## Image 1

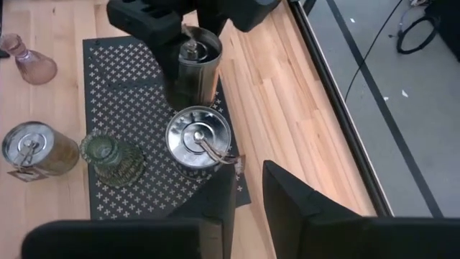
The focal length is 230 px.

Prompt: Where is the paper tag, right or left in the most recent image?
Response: Left.

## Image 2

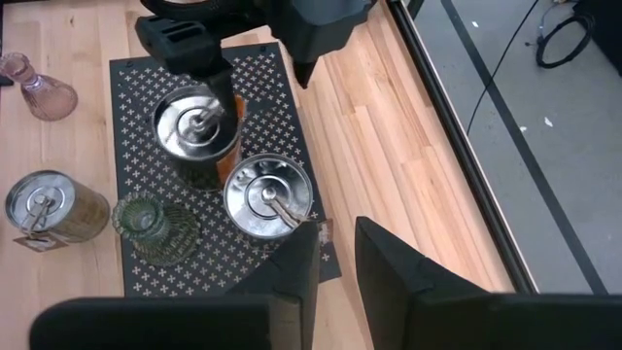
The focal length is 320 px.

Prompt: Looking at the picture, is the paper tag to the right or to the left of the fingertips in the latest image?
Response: Left.

